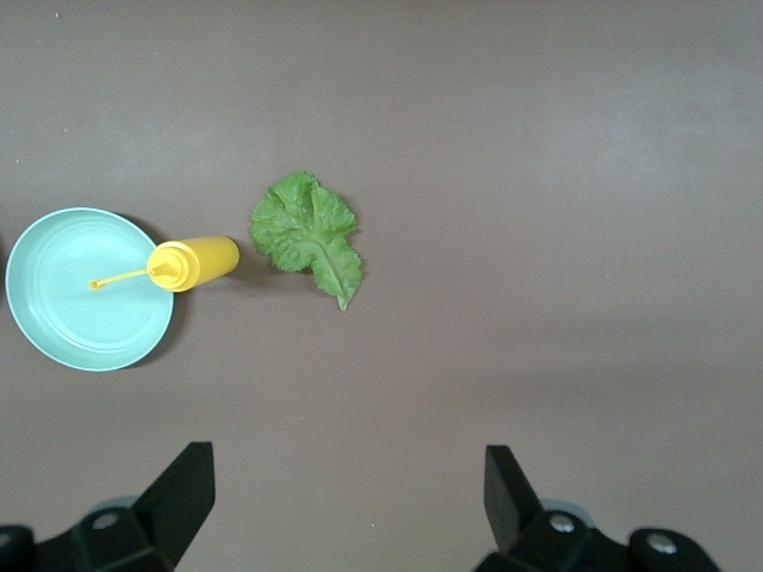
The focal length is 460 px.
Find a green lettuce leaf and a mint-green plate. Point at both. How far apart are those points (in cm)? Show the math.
Green lettuce leaf: at (303, 221), depth ≈ 54.8 cm
Mint-green plate: at (91, 330), depth ≈ 57.2 cm
Offset in the image plane ≈ 30.2 cm
Depth offset = 57.2 − 54.8 = 2.4 cm
Straight-line distance = √(offset in the image plane² + depth offset²) = √(30.2² + 2.4²) = 30.3 cm
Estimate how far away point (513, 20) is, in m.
0.522
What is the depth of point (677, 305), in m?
0.573
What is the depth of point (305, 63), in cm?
52.9
